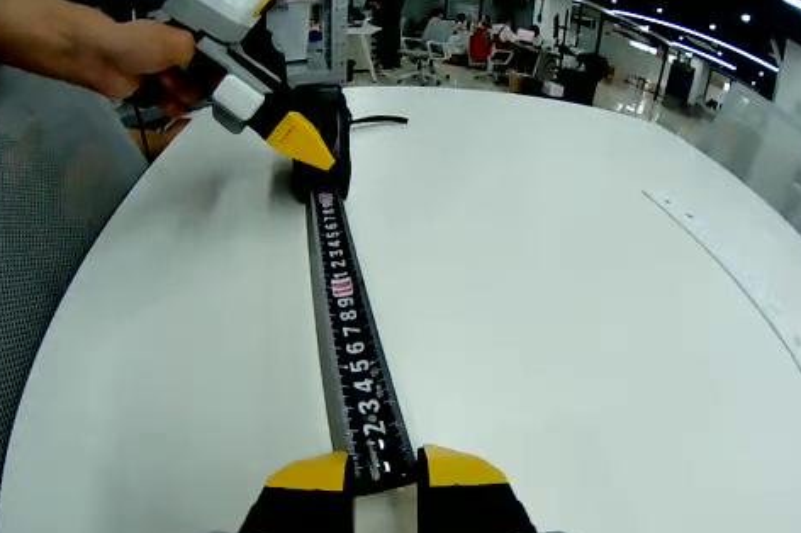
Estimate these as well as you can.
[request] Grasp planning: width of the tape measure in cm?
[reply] 2.8
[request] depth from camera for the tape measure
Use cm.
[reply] 13.5
